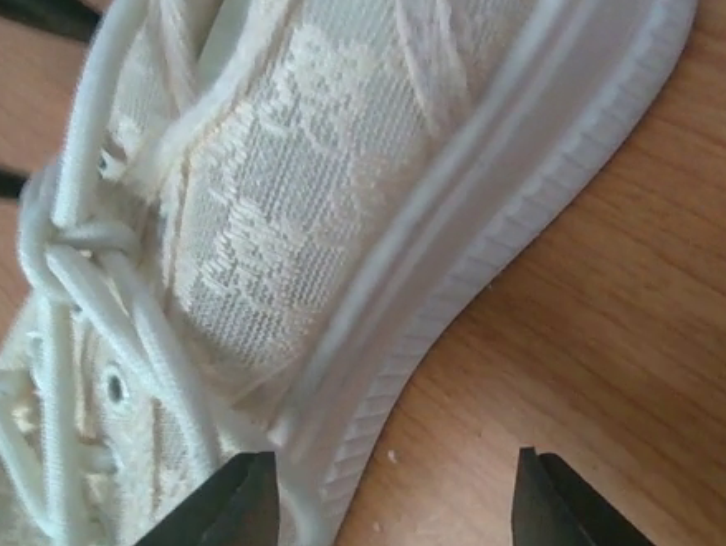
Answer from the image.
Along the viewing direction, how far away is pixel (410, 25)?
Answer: About 8.3 centimeters
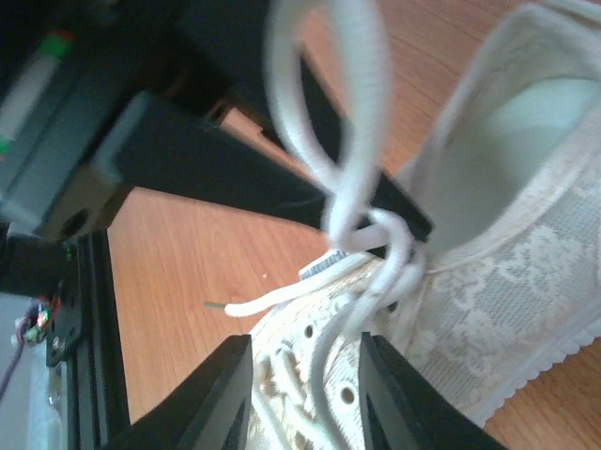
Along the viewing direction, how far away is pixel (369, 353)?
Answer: About 8.1 centimeters
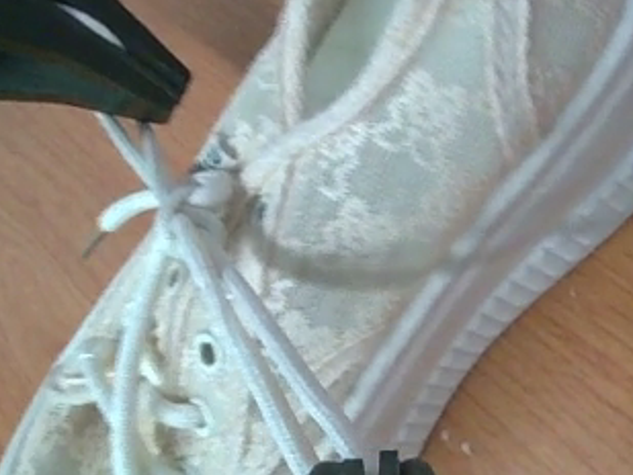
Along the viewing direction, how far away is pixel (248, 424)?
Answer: About 16.3 centimeters
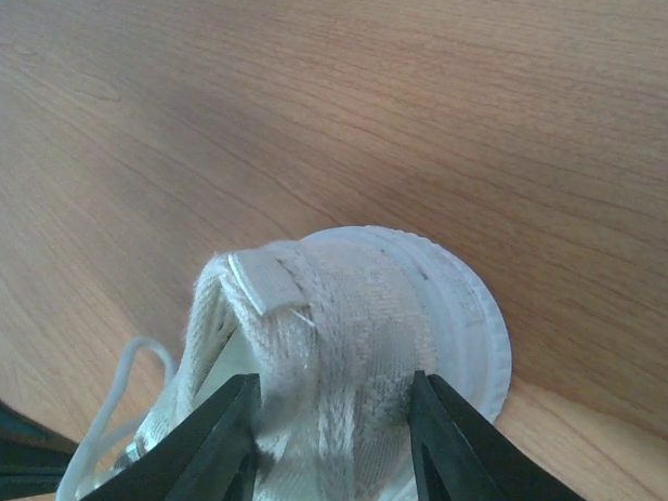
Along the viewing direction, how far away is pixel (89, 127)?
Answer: About 29.6 centimeters
